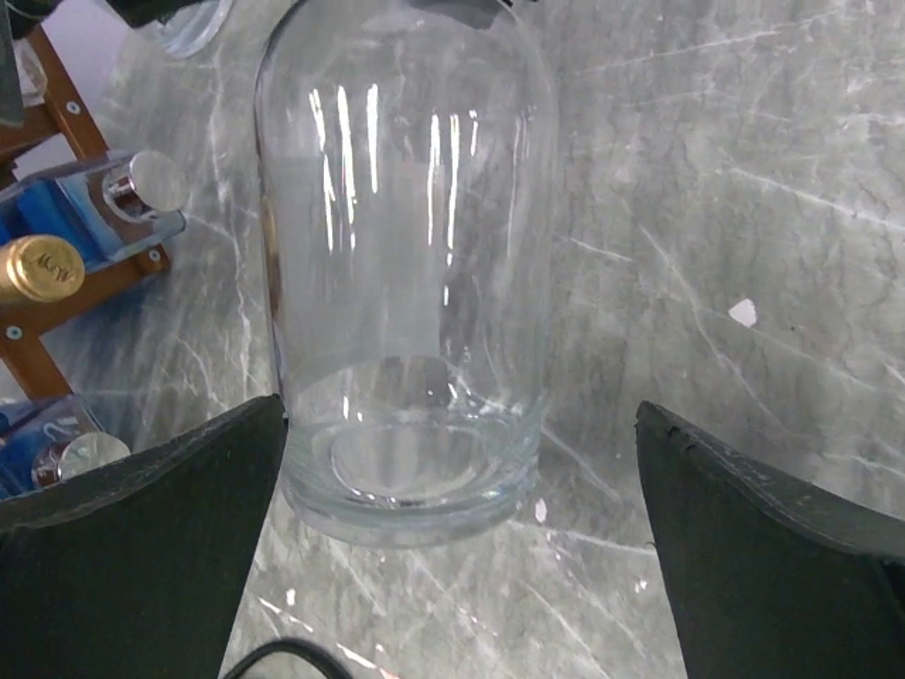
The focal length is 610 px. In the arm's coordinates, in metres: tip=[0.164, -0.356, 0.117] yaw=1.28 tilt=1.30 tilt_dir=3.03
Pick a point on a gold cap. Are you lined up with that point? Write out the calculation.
Gold cap: pixel (24, 272)
Going straight down, the gripper lands at: (607, 473)
Offset right in the picture ≈ -0.199 m
Offset up in the picture ≈ 0.077 m
Picture right, in the arm's axes = (cos(yaw), sin(yaw)) = (cos(1.28), sin(1.28)) = (0.287, 0.958)
Picture up, in the arm's axes = (-sin(yaw), cos(yaw)) = (-0.958, 0.287)
Move = offset right × picture right + offset up × picture up = -0.199 × (0.287, 0.958) + 0.077 × (-0.958, 0.287) = (-0.131, -0.169) m
New position = tip + move = (0.164, -0.356) + (-0.131, -0.169) = (0.033, -0.525) m
Distance to move = √((-0.131)² + (-0.169)²) = 0.214 m
Lined up (within 0.02 m)? 0.214 ≥ 0.02, so no
